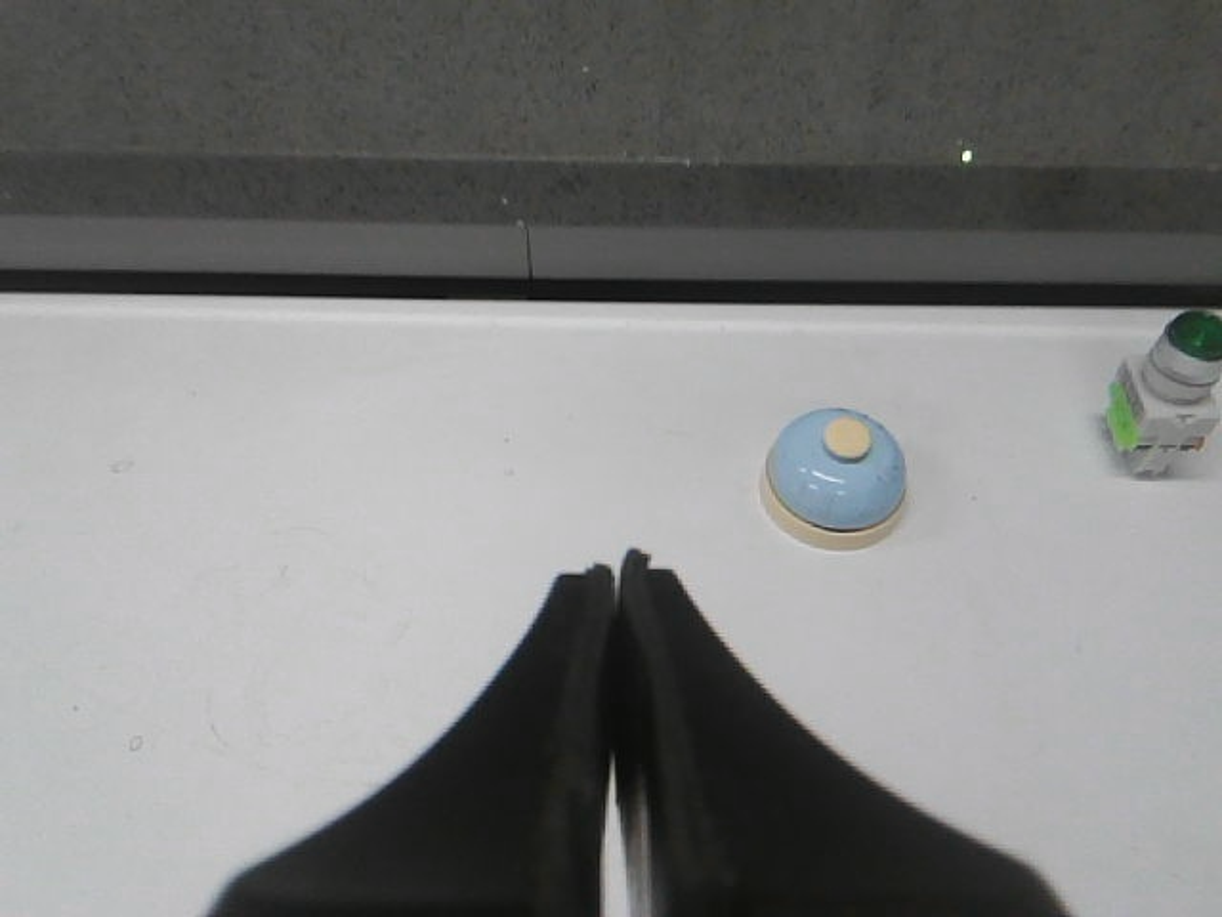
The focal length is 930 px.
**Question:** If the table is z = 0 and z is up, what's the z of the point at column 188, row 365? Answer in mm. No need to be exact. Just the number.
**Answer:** 0

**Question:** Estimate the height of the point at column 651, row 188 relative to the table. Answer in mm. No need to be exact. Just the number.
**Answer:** 80

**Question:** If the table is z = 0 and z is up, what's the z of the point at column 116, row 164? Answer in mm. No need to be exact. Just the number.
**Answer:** 88

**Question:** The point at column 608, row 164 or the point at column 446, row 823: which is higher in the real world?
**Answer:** point at column 446, row 823

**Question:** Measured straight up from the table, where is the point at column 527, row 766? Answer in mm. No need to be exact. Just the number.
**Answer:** 276

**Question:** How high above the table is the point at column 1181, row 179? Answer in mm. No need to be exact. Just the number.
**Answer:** 90

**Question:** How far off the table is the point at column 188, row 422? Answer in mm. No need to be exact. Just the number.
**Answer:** 0

